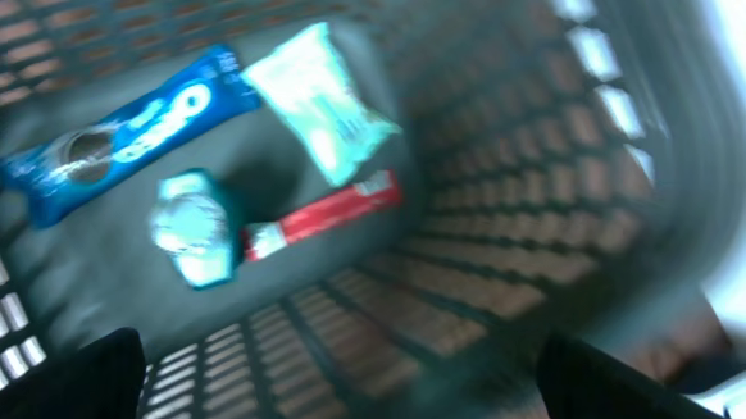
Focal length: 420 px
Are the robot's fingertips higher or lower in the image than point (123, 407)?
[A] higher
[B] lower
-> A
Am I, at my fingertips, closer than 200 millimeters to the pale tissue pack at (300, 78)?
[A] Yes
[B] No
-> B
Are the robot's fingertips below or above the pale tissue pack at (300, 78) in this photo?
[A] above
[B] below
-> B
